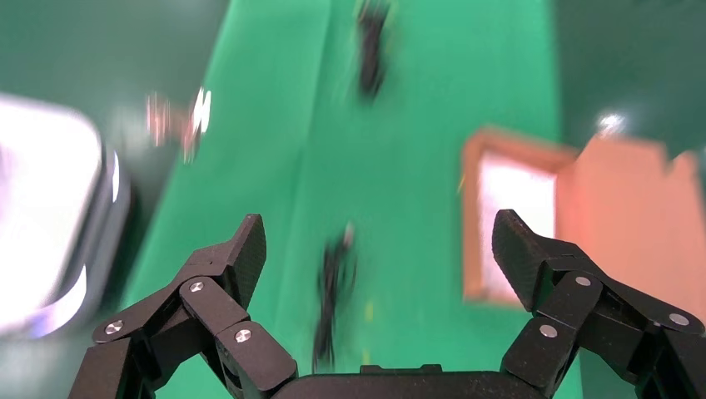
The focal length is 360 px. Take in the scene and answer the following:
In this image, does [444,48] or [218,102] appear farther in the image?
[444,48]

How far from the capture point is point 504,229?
140 millimetres

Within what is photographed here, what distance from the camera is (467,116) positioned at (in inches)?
22.75

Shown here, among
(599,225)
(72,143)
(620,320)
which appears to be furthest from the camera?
(599,225)

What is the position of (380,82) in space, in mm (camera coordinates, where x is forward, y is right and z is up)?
(541, 38, 181)

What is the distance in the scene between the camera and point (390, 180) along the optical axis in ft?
1.644

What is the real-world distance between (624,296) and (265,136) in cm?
42.3

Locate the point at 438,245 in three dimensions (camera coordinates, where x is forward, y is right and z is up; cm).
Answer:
(49.7, 11.4, -5.8)

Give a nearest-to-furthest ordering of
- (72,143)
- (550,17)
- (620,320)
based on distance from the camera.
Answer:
(620,320)
(72,143)
(550,17)

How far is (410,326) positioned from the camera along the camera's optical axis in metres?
0.452

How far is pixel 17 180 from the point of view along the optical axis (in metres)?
0.360

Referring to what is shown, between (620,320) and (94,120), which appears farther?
(94,120)

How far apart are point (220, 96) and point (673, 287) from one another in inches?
26.68

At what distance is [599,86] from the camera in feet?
2.344

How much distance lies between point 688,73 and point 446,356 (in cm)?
90.5

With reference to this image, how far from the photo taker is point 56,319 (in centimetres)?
34.2

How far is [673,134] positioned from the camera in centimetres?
75.0

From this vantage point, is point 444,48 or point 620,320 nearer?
point 620,320

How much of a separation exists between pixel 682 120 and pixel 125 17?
1.045 metres

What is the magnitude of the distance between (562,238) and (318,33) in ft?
1.580

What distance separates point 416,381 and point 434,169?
48.1cm

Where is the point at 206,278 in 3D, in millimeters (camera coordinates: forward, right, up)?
(103, -42, -21)

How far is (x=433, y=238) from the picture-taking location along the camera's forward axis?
498 mm
